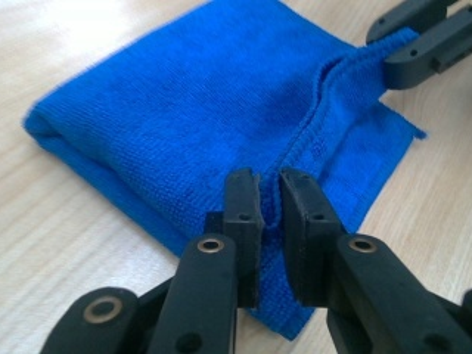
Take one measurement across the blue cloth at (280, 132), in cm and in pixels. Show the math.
True size ≈ 14.1 cm
Opposite edges: (152, 32), (370, 203)
Size in pixels = √((370 − 152)² + (203 − 32)²) = 277 px
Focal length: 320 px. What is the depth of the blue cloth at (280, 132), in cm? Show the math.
Distance = focal length × true size / size in pixels = 320 × 14.1 / 277 = 16.3 cm
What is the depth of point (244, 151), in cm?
13.8
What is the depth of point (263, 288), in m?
0.101
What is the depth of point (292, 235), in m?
0.085
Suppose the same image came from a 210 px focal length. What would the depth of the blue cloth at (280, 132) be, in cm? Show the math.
Distance = focal length × true size / size in pixels = 210 × 14.1 / 277 = 10.7 cm
